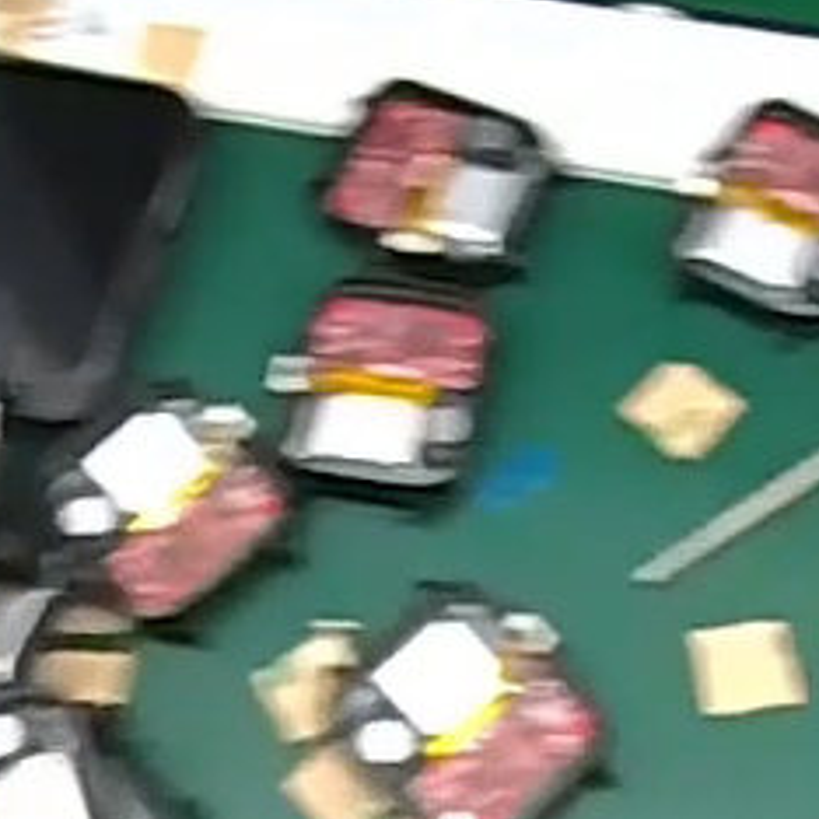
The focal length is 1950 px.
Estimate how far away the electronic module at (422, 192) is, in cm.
39.7
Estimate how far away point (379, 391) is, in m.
0.372
